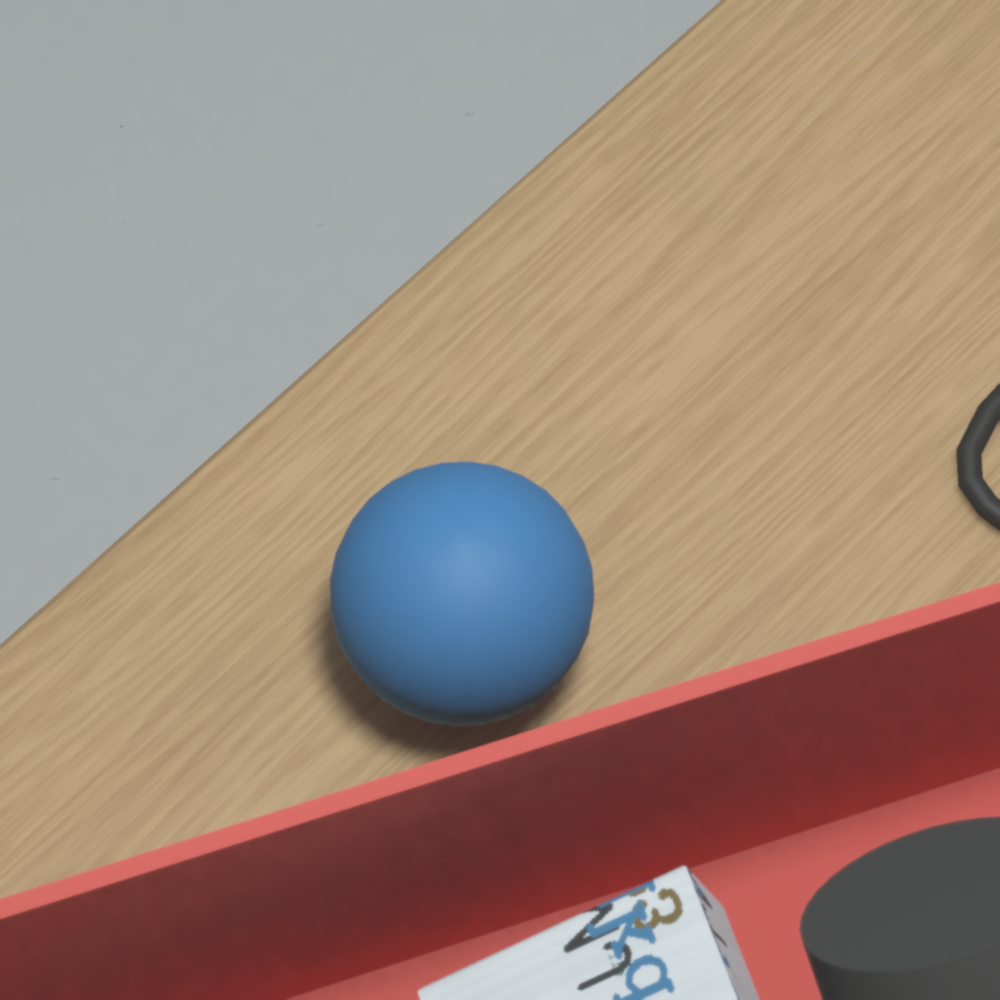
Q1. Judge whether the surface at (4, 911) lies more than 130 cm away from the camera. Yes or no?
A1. no

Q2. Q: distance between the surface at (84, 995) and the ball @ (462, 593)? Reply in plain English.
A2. I get 13.3 cm.

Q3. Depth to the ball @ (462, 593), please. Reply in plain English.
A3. It's 92.9 cm away.

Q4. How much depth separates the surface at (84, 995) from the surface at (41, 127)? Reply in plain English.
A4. Estimated 102.5 cm.

